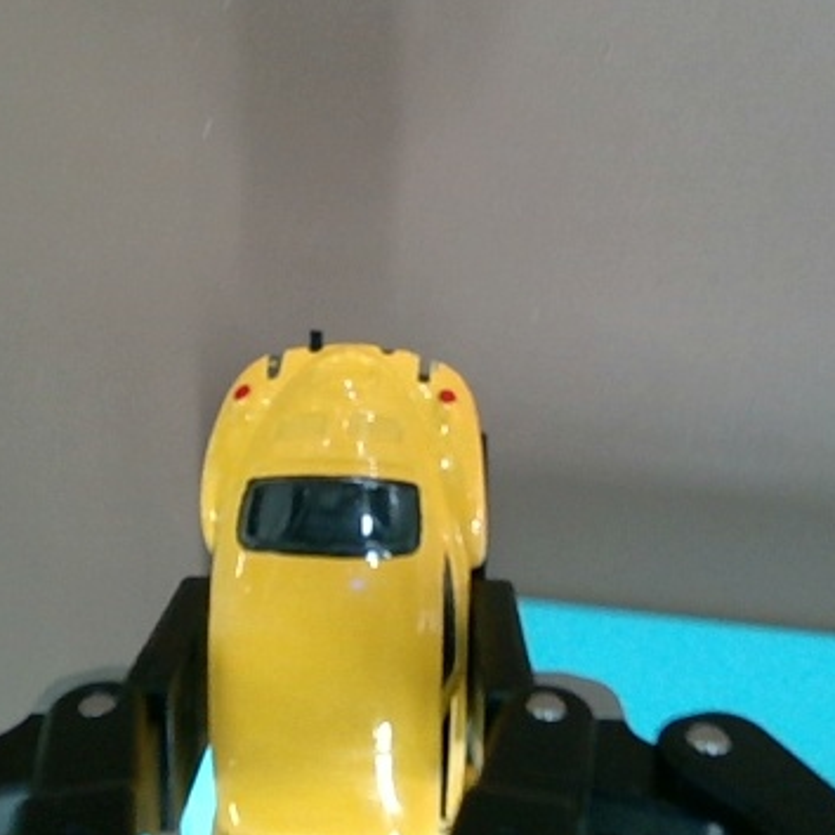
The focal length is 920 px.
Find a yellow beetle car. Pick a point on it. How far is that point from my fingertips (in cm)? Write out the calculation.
Where the fingertips would meet: pixel (351, 633), depth ≈ 16.4 cm
Yellow beetle car: pixel (345, 520), depth ≈ 12.8 cm
Ahead = object depth - fingertip depth = 12.8 - 16.4 = -3.6 cm
Right of the fingertips ≈ 0.2 cm
Down from the fingertips ≈ -2.9 cm
Distance = √(ahead² + right² + down²) = √((-3.6)² + 0.2² + (-2.9)²) = 4.6 cm
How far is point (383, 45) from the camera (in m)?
0.291
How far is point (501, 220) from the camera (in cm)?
29.8
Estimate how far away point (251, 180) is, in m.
0.307
